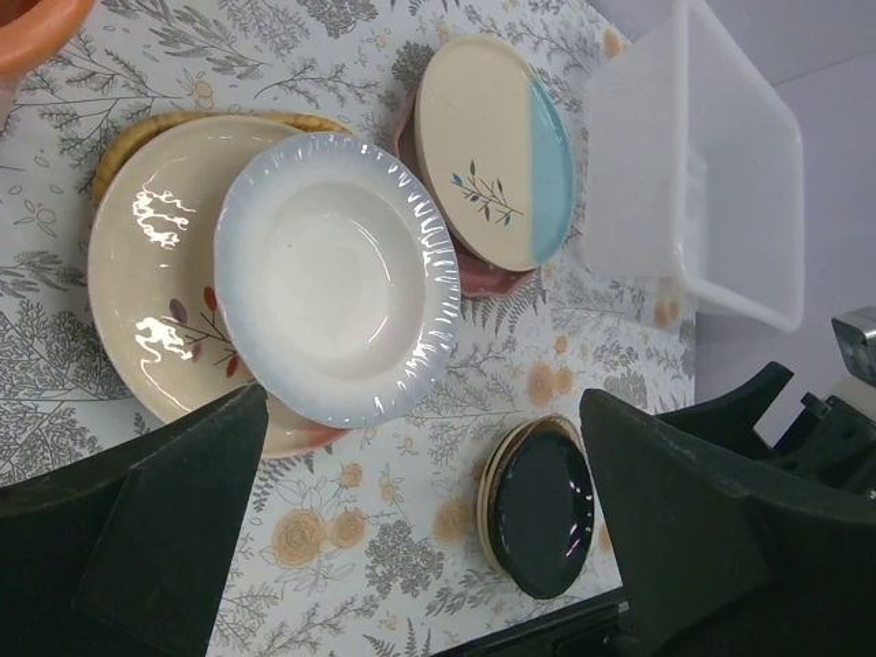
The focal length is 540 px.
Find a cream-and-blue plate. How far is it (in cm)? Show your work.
Location: (493, 151)
Opposite edges: (436, 54), (541, 265)
Apparent size = sqrt((541 - 436)**2 + (265 - 54)**2) = 236 px
Actual size ~ 20.2 cm
Depth = focal length * actual size / apparent size = 540 * 20.2 / 236 = 46.2 cm
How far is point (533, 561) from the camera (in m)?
0.478
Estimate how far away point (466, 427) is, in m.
0.483
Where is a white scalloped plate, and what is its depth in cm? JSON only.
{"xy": [336, 281], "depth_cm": 35.6}
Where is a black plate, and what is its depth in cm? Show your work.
Location: (544, 513)
Opposite edges: (541, 431), (541, 597)
Apparent size = 597 - 431 = 166 px
Actual size ~ 14.4 cm
Depth = focal length * actual size / apparent size = 540 * 14.4 / 166 = 46.8 cm
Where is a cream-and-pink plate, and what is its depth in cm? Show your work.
Location: (151, 301)
Opposite edges: (152, 413), (206, 119)
Apparent size = sqrt((206 - 152)**2 + (413 - 119)**2) = 299 px
Actual size ~ 16.8 cm
Depth = focal length * actual size / apparent size = 540 * 16.8 / 299 = 30.3 cm
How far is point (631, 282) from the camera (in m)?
0.682
